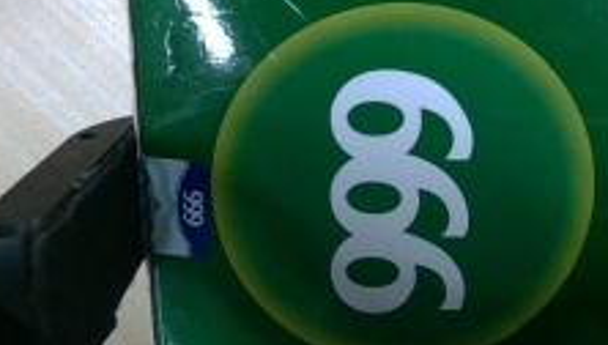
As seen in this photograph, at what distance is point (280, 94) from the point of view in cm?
7.1

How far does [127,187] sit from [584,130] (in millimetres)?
61

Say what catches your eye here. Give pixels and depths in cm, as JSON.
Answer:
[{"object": "green box", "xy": [401, 151], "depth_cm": 7.1}]

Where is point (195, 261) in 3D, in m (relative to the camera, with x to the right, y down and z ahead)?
(-0.014, 0.011, 0.079)

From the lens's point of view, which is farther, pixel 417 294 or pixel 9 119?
pixel 9 119

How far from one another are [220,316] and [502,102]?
0.045 m

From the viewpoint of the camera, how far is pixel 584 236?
0.239 ft

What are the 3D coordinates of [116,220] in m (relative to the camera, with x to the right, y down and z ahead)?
(-0.025, 0.006, 0.083)

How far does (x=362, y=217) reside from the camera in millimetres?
75

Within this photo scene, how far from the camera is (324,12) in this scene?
0.220 ft

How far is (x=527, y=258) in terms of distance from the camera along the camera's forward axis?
7.4 cm

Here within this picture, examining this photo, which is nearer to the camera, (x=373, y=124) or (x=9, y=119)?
(x=373, y=124)

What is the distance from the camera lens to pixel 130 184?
0.285 feet

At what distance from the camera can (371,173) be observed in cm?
7.3

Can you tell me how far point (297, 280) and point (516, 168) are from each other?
31 millimetres

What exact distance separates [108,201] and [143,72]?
0.062 ft

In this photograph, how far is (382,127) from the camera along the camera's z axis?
7.1cm
